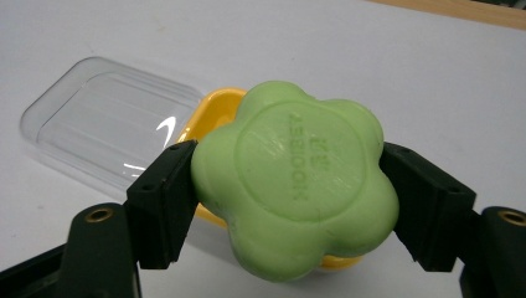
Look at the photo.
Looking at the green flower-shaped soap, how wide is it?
5.7 cm
